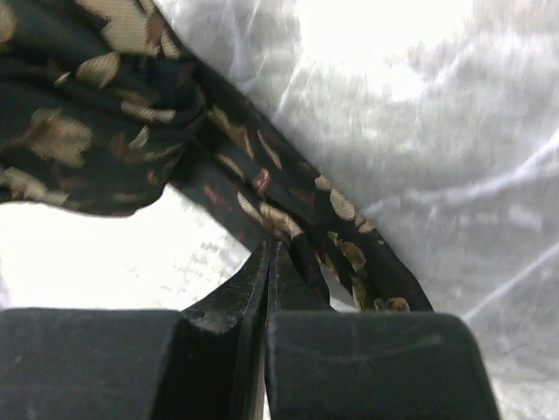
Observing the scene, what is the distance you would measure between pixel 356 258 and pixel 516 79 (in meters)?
0.07

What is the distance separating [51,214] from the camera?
0.29m

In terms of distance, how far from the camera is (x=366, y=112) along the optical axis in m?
0.11

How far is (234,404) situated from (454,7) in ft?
0.35

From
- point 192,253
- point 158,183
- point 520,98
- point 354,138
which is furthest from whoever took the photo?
point 192,253

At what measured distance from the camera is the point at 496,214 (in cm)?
10.3

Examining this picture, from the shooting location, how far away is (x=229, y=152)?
0.481 feet

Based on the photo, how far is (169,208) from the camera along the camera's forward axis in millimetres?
194

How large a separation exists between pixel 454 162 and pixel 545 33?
37mm

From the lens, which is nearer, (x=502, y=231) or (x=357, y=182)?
(x=502, y=231)

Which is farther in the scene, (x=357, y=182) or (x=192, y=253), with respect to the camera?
(x=192, y=253)

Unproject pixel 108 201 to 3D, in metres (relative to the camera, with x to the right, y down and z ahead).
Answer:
(-0.065, -0.003, 0.133)

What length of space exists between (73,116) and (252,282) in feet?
0.22

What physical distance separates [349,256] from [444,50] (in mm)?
75

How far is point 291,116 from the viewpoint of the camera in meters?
0.13

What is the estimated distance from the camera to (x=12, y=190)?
12.3cm

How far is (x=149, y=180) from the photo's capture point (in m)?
0.13

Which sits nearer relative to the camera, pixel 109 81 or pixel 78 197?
pixel 109 81

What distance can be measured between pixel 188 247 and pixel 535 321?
6.27 inches

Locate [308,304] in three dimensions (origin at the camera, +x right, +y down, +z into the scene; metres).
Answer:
(0.007, 0.022, 0.083)

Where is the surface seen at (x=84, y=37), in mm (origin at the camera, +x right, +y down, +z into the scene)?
(-51, -45, 92)

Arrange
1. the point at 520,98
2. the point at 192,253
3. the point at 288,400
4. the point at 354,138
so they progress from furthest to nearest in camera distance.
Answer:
the point at 192,253
the point at 354,138
the point at 520,98
the point at 288,400

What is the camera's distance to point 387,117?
11.1 centimetres
